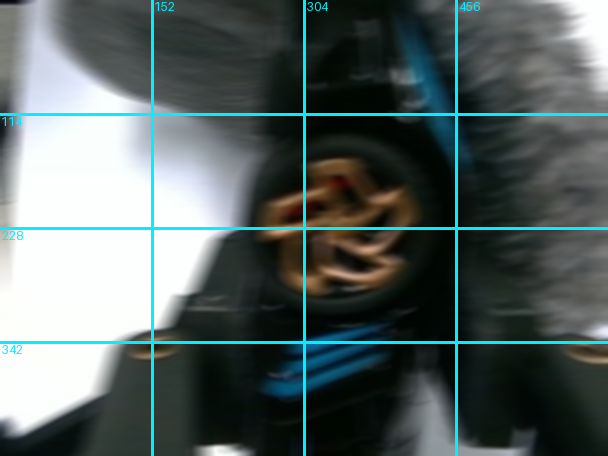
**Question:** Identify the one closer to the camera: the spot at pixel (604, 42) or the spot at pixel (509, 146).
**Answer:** The spot at pixel (509, 146).

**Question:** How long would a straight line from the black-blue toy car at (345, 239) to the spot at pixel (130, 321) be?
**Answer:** 141 millimetres.

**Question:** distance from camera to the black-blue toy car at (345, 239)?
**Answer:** 69 millimetres.

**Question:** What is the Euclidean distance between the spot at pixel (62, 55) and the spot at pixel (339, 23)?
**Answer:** 260 millimetres.

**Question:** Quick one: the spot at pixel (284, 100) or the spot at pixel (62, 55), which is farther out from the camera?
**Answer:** The spot at pixel (62, 55).

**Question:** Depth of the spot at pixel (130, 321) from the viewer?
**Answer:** 186 millimetres.

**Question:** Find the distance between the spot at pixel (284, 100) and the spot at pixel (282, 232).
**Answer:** 18 millimetres.

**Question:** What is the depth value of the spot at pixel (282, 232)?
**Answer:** 69 millimetres.

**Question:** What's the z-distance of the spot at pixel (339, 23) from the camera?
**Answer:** 66 millimetres.

